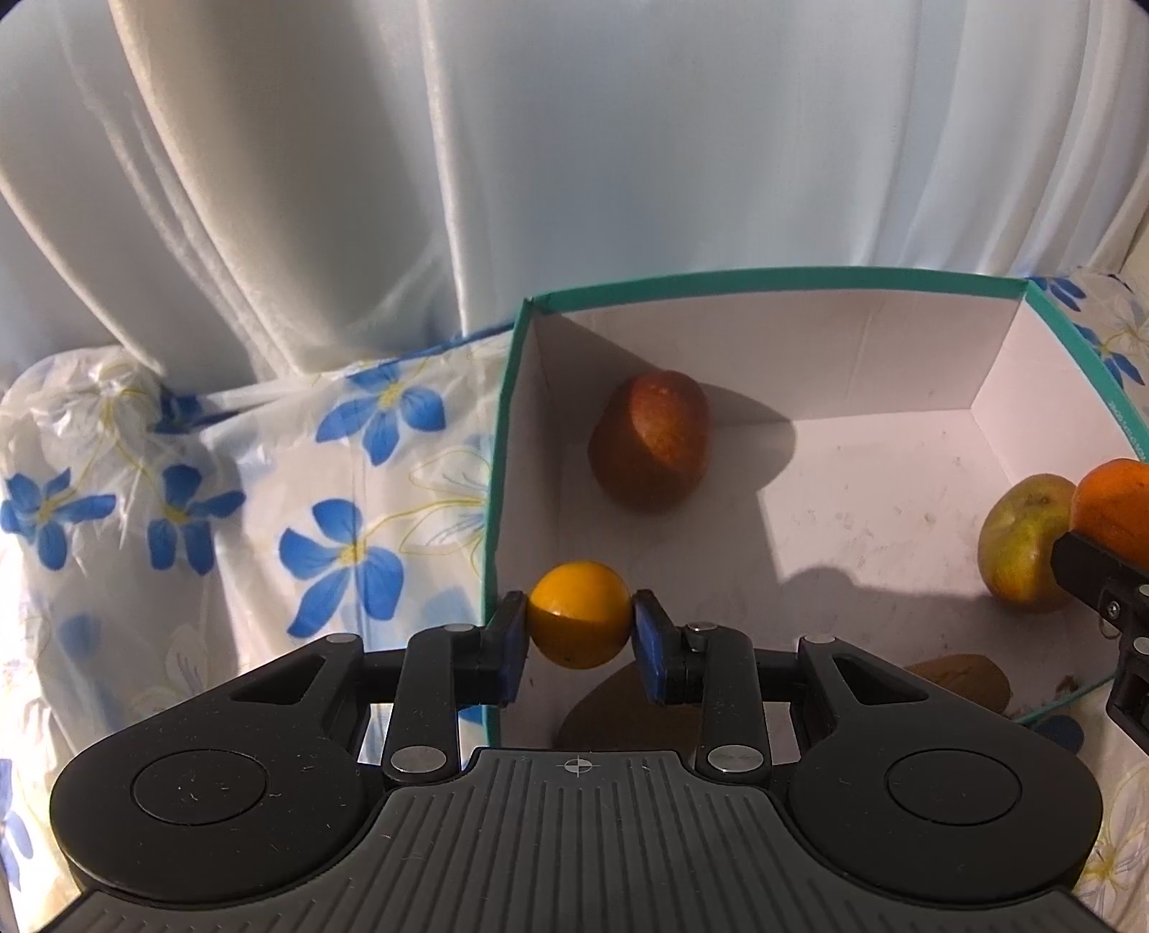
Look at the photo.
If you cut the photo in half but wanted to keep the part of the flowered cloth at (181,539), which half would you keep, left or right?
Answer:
Left.
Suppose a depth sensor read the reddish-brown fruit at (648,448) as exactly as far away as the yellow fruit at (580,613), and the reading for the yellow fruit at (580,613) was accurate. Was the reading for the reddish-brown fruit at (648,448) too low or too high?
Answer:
Too low.
